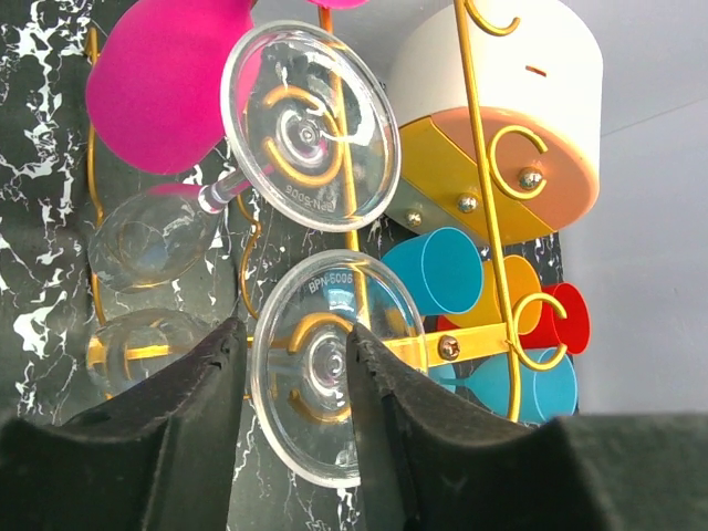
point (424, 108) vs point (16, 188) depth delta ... 9.0 centimeters
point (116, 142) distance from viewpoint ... 25.6 centimeters
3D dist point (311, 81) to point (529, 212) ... 43.3 centimeters
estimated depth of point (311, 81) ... 15.6 centimeters
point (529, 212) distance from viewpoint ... 53.9 centimeters
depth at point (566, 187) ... 49.4 centimeters
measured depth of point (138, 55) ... 21.6 centimeters
